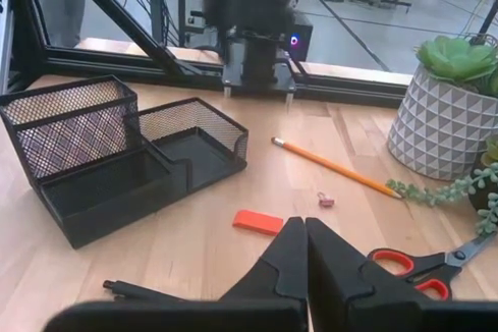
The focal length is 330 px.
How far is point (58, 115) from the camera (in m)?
0.268
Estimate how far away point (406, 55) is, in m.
3.319
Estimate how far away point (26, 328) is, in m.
0.233
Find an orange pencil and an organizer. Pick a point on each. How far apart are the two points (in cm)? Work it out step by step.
Orange pencil: at (278, 142), depth: about 46.4 cm
Organizer: at (115, 161), depth: about 34.8 cm
Gap in the image plane: about 17.8 cm
Depth gap = 46.4 - 34.8 = 11.6 cm
Straight-line distance = sqrt(gap in the image plane^2 + depth gap^2) = sqrt(17.8^2 + 11.6^2) = 21.2 cm
